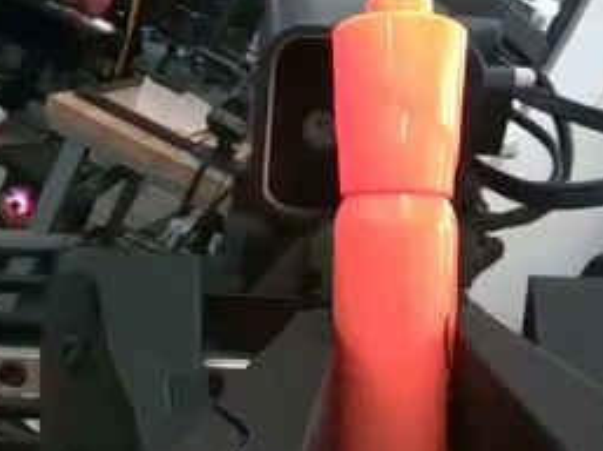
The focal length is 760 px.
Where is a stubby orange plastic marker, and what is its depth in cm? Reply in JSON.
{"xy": [397, 45], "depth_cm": 9.7}
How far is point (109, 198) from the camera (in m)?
2.95
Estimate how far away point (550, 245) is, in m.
4.75
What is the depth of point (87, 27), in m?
4.01
